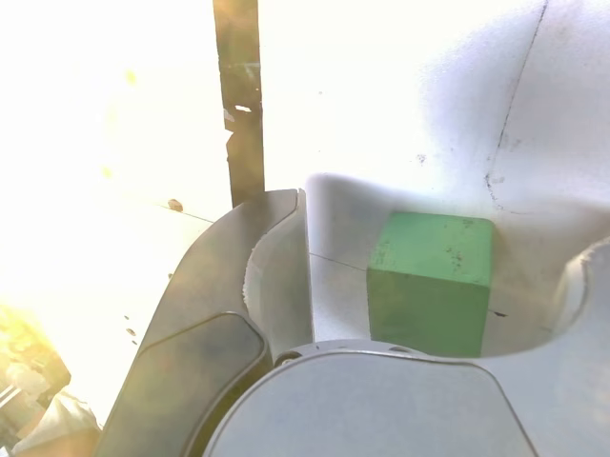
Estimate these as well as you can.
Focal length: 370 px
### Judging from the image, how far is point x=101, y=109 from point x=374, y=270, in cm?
approximately 16.8 cm

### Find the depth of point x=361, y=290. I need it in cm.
approximately 19.1 cm

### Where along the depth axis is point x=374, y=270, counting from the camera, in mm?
approximately 130 mm

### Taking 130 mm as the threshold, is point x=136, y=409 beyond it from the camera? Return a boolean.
false

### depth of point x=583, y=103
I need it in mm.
approximately 112 mm

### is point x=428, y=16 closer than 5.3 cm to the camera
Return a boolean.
false

